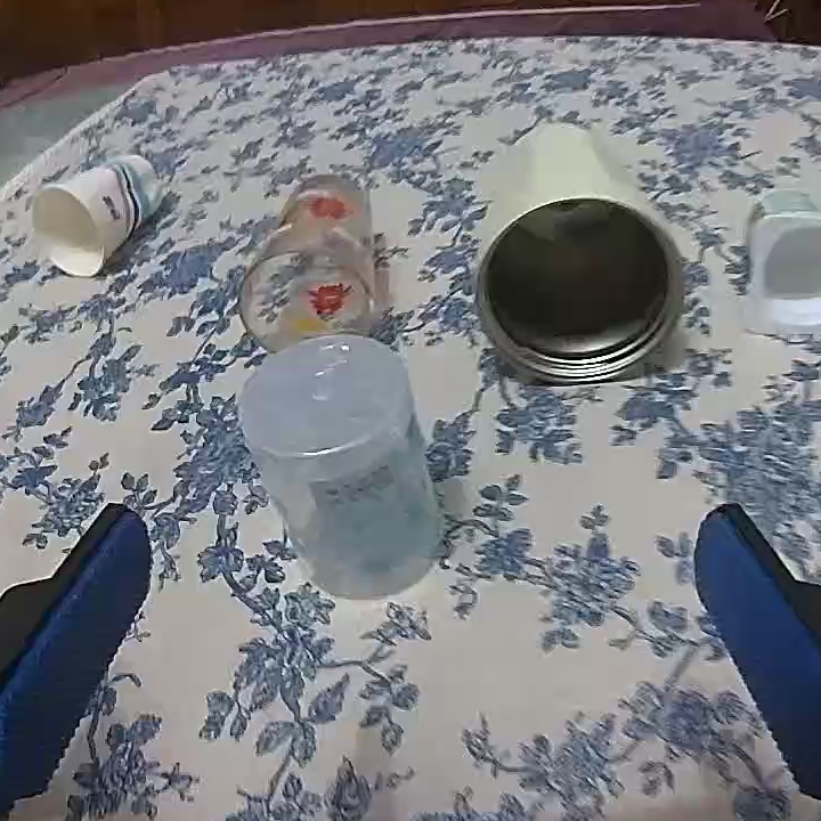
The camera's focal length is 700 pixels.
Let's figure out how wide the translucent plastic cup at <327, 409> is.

2.0 inches

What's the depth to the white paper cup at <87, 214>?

16.8 inches

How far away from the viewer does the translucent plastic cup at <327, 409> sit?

8.3 inches

